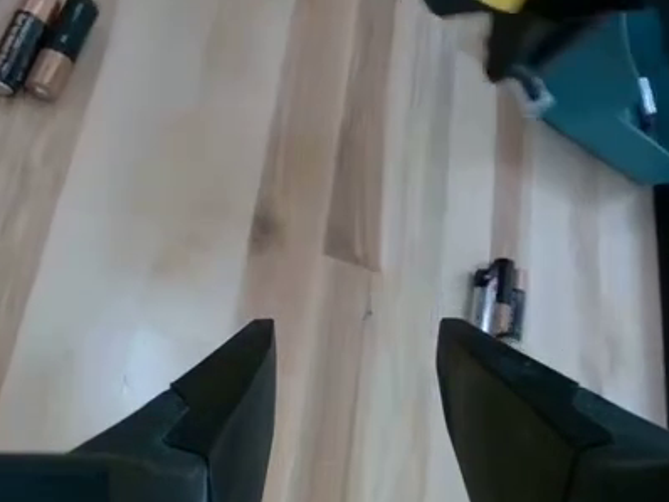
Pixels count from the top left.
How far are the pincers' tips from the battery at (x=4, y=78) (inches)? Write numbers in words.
Seven inches
